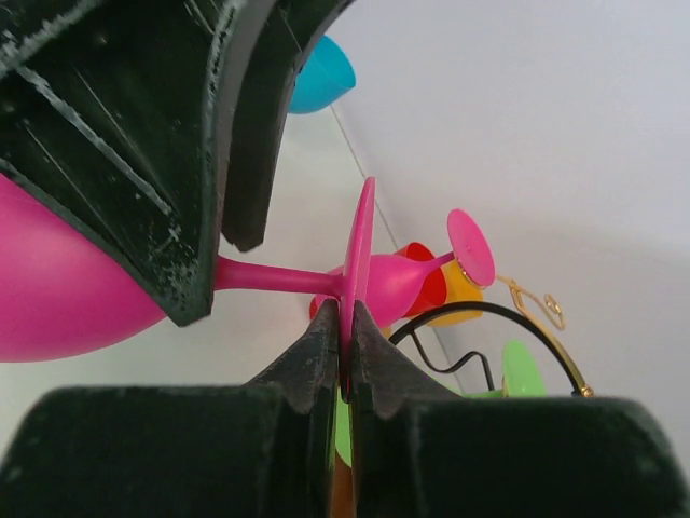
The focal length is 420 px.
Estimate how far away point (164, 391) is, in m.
0.04
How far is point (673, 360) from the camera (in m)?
0.61
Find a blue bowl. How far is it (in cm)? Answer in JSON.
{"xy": [327, 78], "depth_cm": 51.9}
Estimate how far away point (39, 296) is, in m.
0.12
